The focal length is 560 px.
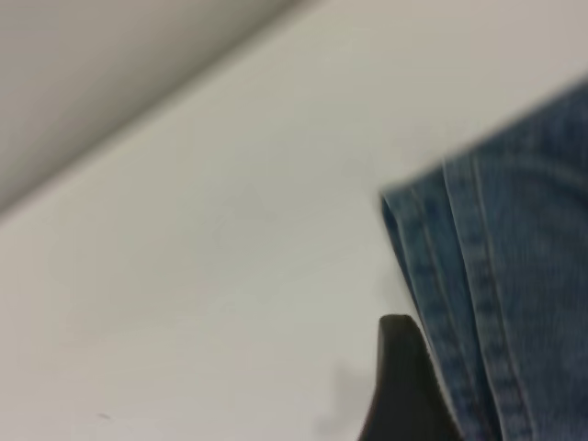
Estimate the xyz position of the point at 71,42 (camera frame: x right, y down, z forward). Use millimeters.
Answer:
(-157, -126, 388)

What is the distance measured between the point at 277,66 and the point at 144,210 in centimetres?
12.9

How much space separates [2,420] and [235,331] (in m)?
0.167

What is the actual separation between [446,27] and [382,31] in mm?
38

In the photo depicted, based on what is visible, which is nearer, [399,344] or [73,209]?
[399,344]

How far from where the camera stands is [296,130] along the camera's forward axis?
351 millimetres

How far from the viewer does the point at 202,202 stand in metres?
0.364

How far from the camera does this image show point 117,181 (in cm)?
38.6

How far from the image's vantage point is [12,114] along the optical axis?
0.418 m

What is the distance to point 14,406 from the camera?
367mm

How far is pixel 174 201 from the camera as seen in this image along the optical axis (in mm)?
371

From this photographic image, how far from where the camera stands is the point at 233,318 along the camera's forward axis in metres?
0.346

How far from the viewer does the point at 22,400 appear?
0.367 metres

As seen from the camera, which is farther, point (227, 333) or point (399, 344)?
point (227, 333)

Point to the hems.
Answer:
(477, 293)

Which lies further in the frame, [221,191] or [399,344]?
[221,191]

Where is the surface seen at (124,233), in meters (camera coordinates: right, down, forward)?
(-0.120, 0.005, 0.384)

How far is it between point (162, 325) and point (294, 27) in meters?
0.209
